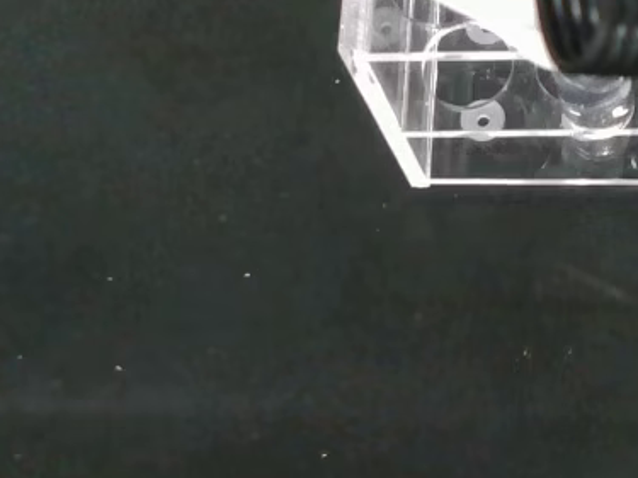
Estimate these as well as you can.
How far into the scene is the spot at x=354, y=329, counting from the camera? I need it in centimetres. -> ~24.0 centimetres.
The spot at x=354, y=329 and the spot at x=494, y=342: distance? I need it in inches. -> ~1.3 inches.
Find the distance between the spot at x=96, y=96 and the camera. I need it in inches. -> ~10.8 inches.
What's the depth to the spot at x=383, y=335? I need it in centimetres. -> ~23.8 centimetres.
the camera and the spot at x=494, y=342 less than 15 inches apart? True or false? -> True.
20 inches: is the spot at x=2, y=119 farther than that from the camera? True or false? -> False.
